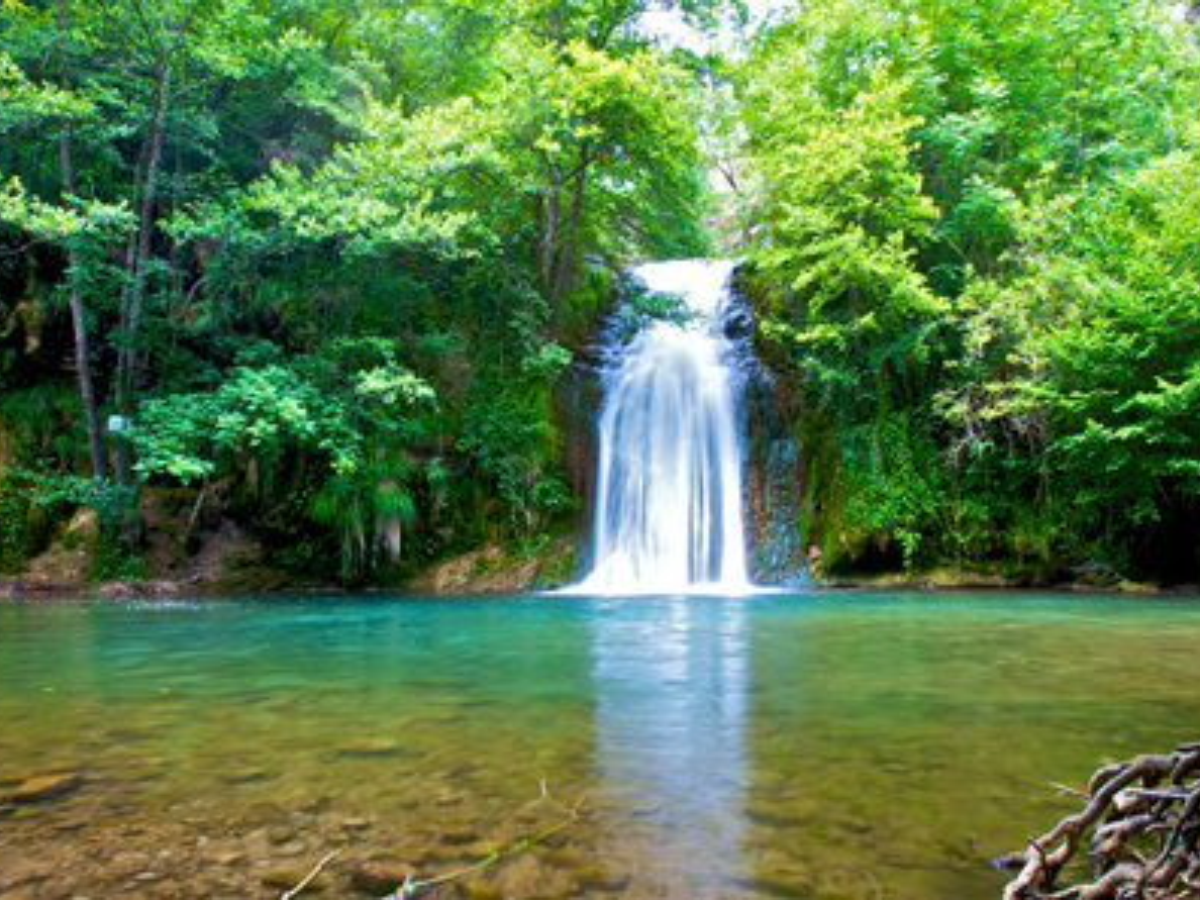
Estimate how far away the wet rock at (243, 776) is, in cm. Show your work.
Endpoints: (211, 771), (273, 778)
Physical size ~ 22.7 cm
Size in pixels = sqrt((273 - 211)**2 + (778 - 771)**2) = 62 px
Focal length ~ 760 px
Distance from the camera = focal length * physical size / size in pixels = 760 * 22.7 / 62 = 278.3 cm
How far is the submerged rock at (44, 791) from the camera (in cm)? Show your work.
Endpoints: (7, 795), (82, 783)
Physical size ~ 25.9 cm
Size in pixels = sqrt((82 - 7)**2 + (795 - 783)**2) = 76 px
Distance from the camera = focal length * physical size / size in pixels = 760 * 25.9 / 76 = 259.0 cm
